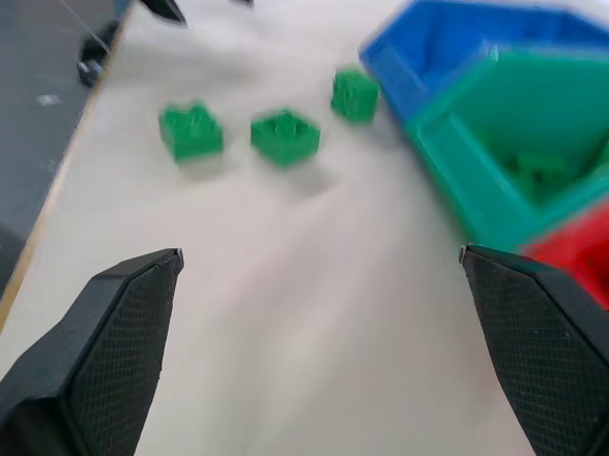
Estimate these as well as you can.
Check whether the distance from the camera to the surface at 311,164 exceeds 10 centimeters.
Yes.
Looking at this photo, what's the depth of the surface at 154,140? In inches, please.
11.0
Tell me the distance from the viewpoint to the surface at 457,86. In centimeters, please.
22.9
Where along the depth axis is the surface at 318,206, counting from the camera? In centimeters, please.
24.1
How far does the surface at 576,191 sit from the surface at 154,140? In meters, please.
0.246
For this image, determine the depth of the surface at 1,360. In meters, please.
0.159
